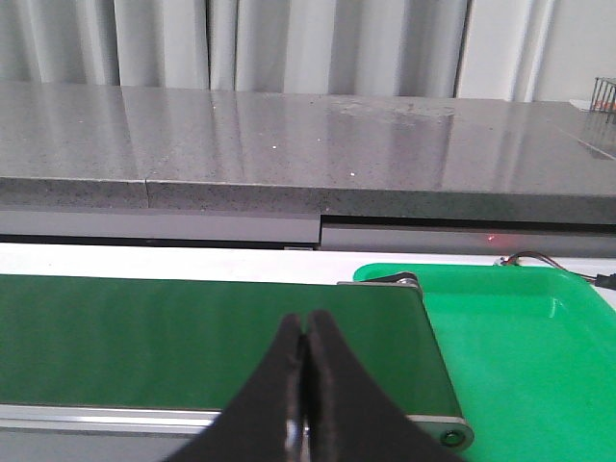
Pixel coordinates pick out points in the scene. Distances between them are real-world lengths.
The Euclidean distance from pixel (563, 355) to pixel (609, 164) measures 395 millimeters.
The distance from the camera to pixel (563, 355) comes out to 461 millimeters.
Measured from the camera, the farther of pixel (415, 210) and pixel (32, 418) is pixel (415, 210).
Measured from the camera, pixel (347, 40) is 1123 millimeters away.
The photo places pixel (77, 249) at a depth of 623 millimeters.
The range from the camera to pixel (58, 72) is 1161 millimeters.
